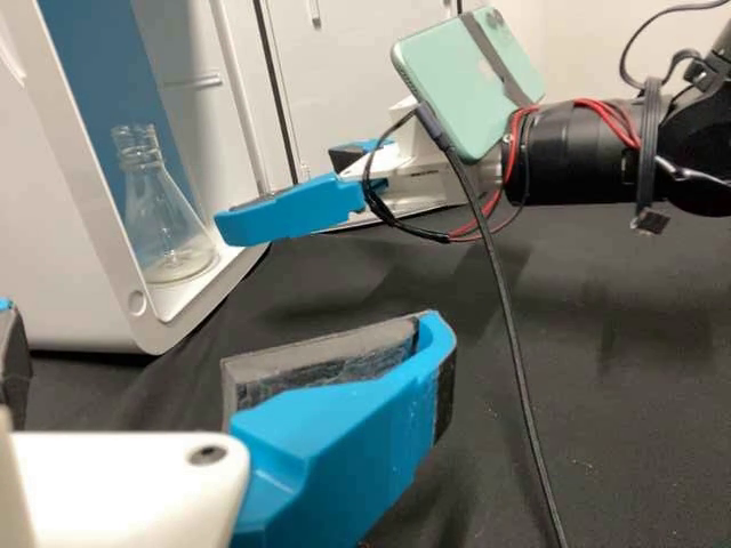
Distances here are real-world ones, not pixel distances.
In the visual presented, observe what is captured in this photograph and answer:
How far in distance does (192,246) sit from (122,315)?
5.54 inches

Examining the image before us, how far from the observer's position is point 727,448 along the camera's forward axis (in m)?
0.26

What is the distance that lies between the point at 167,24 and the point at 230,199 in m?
0.18

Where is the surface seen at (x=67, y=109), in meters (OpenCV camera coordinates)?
(-0.179, -0.101, 0.315)

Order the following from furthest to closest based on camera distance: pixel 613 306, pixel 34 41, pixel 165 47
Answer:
pixel 165 47
pixel 613 306
pixel 34 41

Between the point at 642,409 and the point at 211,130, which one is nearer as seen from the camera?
the point at 642,409

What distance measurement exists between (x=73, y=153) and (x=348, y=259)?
274mm

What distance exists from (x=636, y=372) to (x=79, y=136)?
37.6cm

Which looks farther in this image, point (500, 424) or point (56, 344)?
point (56, 344)

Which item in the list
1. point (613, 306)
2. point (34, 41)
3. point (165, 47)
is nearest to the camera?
point (34, 41)

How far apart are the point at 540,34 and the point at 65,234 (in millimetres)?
564

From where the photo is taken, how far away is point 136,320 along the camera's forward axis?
0.37m

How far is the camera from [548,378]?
329 millimetres

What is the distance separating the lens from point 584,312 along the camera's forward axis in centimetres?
38.9

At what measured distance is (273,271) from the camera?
531 millimetres

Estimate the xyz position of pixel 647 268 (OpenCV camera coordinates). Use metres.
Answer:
(0.238, -0.006, 0.433)

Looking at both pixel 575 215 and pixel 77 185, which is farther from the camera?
pixel 575 215

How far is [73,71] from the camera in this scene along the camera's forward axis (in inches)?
17.01

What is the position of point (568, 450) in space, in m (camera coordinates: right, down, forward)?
(0.110, 0.093, 0.276)

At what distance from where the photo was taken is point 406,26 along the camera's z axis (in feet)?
1.74

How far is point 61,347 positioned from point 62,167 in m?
0.16

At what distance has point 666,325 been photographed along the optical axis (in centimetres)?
36.0

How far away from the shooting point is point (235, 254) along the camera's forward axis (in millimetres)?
516
